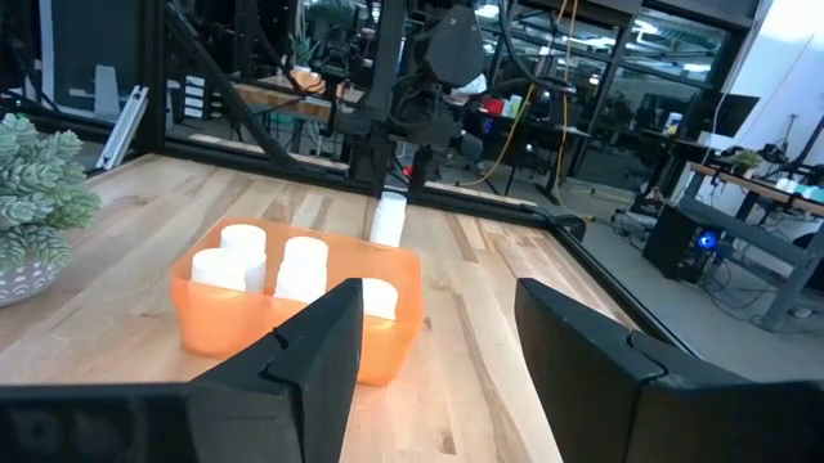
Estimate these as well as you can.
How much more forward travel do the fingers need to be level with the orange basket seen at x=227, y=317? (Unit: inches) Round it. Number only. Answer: 6
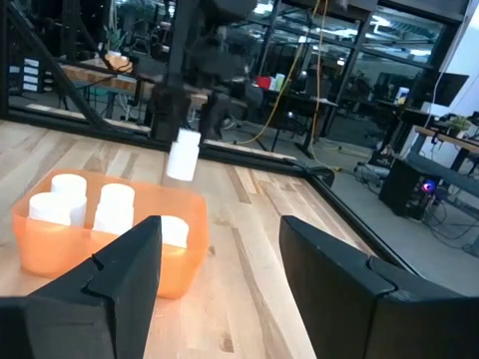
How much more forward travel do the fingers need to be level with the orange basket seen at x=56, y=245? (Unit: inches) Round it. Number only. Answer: 6
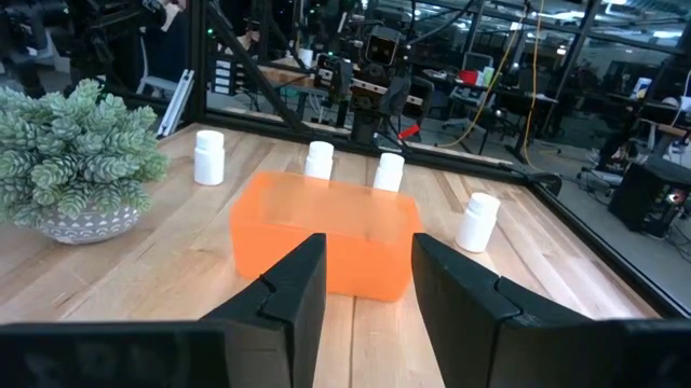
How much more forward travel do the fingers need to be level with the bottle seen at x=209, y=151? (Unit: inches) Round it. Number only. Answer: 15
